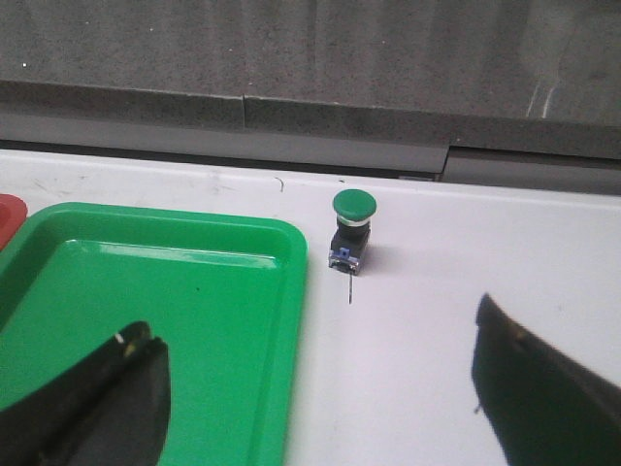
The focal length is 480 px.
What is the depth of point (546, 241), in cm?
49.0
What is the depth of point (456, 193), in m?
0.543
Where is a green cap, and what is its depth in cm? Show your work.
Position in the image: (354, 204)
Endpoints: (333, 205), (375, 205)
Size in pixels = 375 - 333 = 42 px
Actual size ≈ 3.7 cm
Depth = focal length * actual size / size in pixels = 480 * 3.7 / 42 = 42.3 cm
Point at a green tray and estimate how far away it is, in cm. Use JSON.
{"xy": [214, 282], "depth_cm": 43.3}
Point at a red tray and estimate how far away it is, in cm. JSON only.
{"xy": [16, 204], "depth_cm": 46.1}
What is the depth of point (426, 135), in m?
0.513
